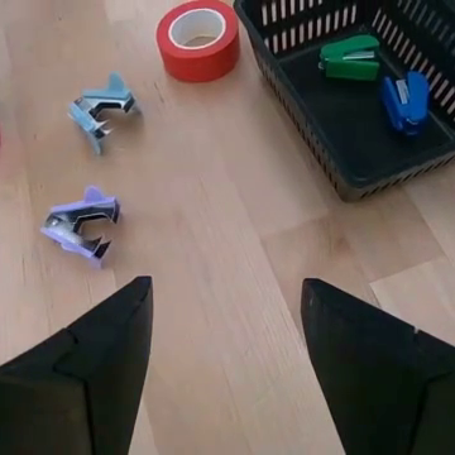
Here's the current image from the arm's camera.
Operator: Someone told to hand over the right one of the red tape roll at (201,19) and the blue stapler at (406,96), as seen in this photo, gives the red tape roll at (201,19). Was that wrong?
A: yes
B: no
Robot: A
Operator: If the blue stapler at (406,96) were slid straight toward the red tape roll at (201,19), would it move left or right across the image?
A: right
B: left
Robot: B
